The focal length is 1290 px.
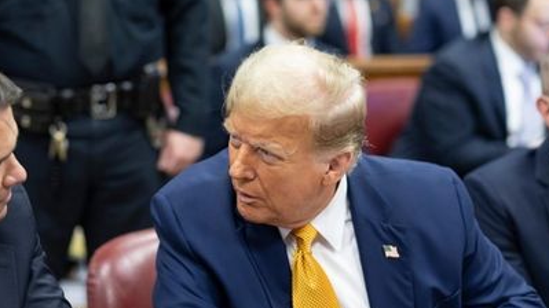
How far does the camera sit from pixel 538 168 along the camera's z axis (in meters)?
2.92

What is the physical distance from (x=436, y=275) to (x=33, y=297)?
709 mm

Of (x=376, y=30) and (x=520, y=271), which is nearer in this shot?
(x=520, y=271)

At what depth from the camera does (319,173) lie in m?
2.19

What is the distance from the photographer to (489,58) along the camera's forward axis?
438cm

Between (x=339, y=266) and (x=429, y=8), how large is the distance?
4.95m

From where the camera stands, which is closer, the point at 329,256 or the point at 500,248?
the point at 329,256

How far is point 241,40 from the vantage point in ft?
23.5

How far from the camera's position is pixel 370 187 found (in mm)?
2343

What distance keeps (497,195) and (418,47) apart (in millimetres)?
4254

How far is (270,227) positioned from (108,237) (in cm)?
135

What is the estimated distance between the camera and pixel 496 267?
242 cm

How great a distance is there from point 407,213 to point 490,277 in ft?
0.68

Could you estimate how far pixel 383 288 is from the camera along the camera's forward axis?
2.27 meters

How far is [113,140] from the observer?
11.3ft

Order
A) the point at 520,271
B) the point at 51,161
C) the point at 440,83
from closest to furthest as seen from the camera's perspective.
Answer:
the point at 520,271, the point at 51,161, the point at 440,83

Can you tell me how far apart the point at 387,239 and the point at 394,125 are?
2161 mm

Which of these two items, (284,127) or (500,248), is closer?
(284,127)

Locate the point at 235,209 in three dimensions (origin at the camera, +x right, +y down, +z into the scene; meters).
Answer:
(-0.07, 0.10, 2.27)

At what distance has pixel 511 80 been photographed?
4414 millimetres

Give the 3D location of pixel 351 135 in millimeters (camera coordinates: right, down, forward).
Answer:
(130, -32, 2202)

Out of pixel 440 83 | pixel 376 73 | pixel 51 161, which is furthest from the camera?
pixel 376 73

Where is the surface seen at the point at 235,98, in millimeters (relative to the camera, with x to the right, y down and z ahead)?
(-65, -94, 2172)
